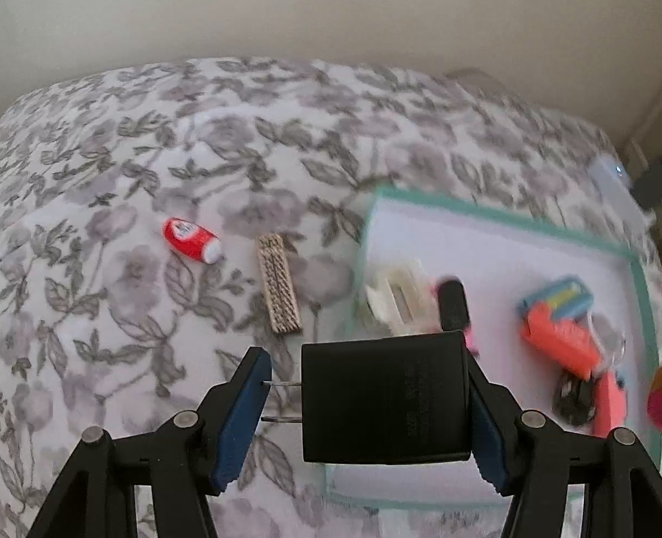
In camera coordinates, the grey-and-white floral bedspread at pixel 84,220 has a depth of 29 cm.
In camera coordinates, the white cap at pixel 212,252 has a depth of 26 cm.
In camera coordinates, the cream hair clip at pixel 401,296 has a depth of 23 cm.
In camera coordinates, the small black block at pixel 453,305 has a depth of 19 cm.
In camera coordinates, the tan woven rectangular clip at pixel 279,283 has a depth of 24 cm.
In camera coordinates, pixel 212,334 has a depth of 24 cm.
